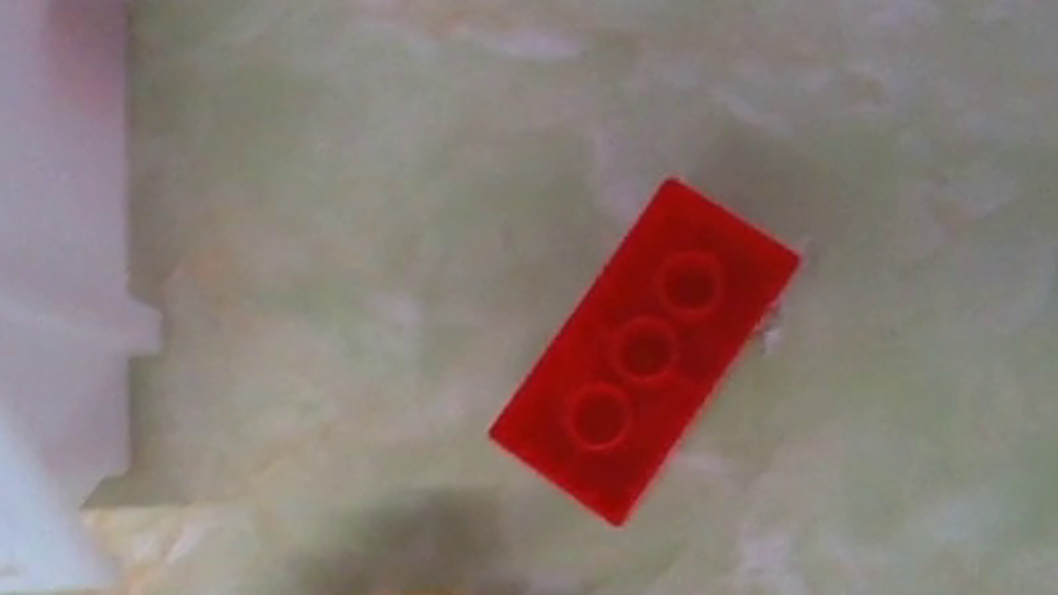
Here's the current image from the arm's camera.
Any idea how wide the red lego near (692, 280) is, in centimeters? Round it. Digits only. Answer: 3
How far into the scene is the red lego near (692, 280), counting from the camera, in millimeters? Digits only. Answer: 207
